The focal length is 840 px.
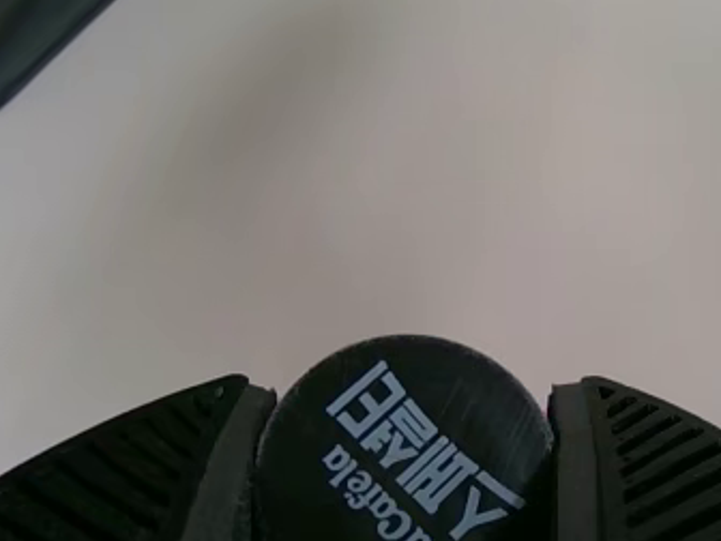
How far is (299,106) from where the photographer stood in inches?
16.79

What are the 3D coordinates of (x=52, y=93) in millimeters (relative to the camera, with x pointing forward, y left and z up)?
(435, 148, 85)

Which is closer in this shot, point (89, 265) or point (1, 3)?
point (89, 265)

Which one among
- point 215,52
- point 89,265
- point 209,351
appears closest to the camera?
point 209,351

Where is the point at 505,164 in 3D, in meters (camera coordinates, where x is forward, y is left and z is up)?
(0.403, -0.070, 0.051)

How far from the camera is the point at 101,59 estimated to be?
1.463ft

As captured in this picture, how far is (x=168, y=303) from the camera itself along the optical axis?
1.205 ft

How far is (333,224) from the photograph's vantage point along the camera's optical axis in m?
0.387

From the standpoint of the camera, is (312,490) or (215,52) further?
(215,52)

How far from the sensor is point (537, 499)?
0.104 metres

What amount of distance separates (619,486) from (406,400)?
3.0cm

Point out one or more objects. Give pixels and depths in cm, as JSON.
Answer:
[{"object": "black cap", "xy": [404, 488], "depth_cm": 10.4}]

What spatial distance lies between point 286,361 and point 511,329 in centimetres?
9.6

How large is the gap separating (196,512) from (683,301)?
1.015ft

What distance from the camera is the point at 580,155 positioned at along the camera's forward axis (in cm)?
40.5

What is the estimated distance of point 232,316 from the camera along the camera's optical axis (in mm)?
363

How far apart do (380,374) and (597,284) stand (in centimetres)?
27.3

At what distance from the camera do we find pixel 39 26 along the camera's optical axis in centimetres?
43.5
